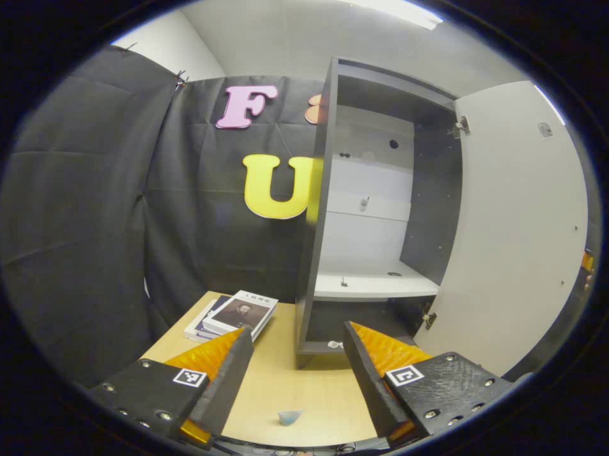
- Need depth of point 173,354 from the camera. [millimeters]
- Approximately 425 mm
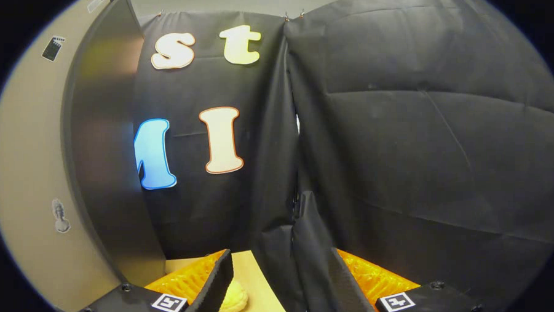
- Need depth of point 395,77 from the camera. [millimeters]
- Approximately 442 mm
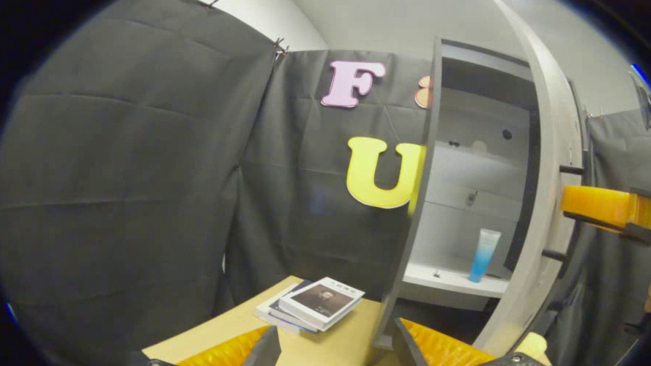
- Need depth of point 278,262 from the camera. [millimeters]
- Approximately 1090 mm
